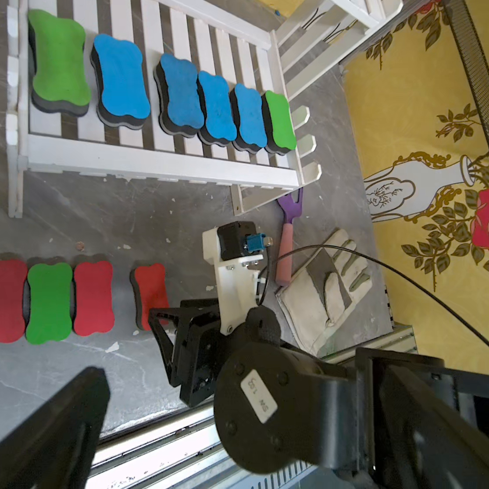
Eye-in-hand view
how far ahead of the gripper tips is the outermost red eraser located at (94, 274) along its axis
About 19.6 cm, forward only.

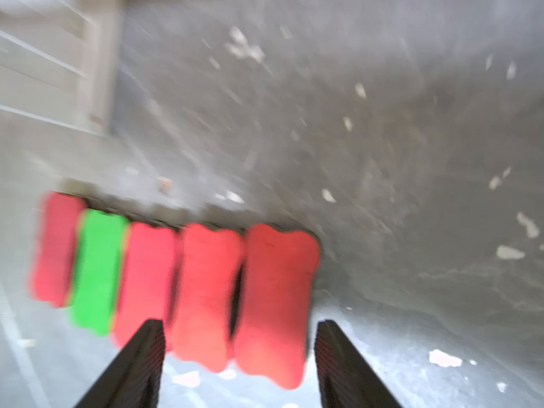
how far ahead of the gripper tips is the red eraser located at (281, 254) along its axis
About 4.9 cm, forward only.

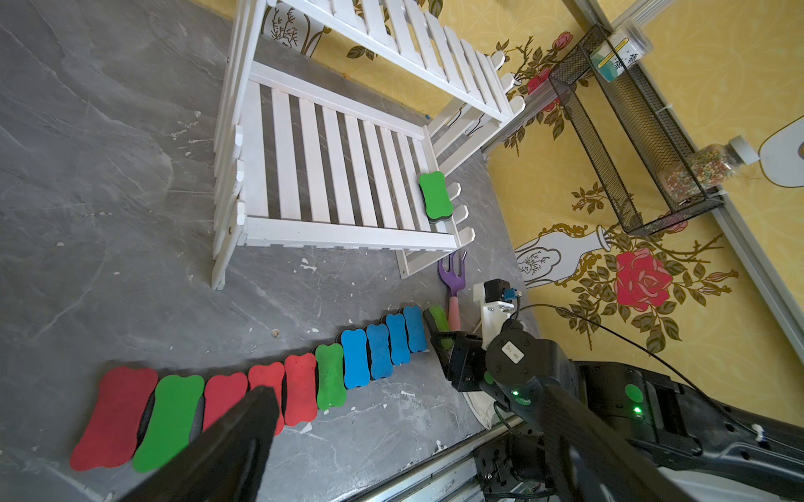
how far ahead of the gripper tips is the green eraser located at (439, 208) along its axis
About 32.4 cm, forward only.

